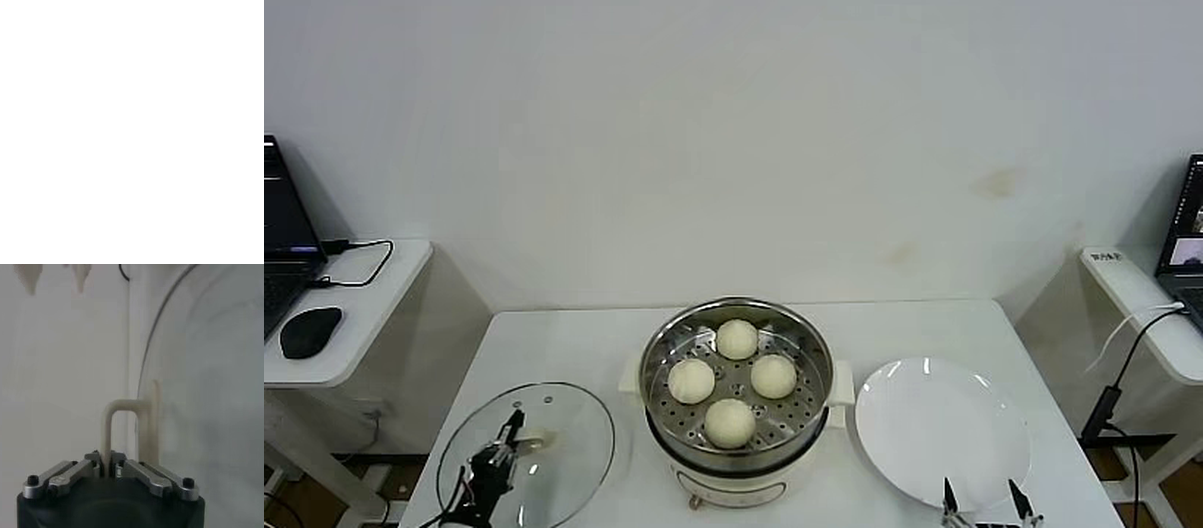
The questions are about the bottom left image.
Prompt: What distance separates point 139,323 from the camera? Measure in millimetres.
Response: I'd say 489 mm.

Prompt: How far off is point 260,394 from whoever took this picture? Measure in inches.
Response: Approximately 7.4 in.

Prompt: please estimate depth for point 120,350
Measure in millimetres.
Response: It's roughly 585 mm from the lens.

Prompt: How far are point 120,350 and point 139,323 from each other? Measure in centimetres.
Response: I'd say 11.1 cm.

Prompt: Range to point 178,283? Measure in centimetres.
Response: Somewhere near 31.7 cm.

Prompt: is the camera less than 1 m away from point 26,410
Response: yes

